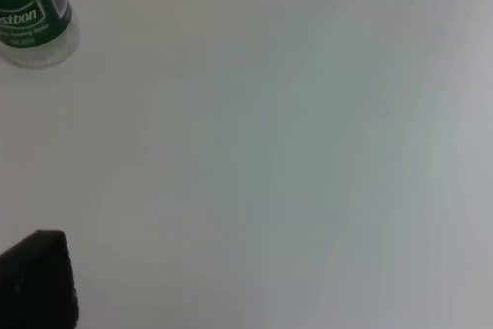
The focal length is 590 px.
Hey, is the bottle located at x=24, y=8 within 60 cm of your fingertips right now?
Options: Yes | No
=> Yes
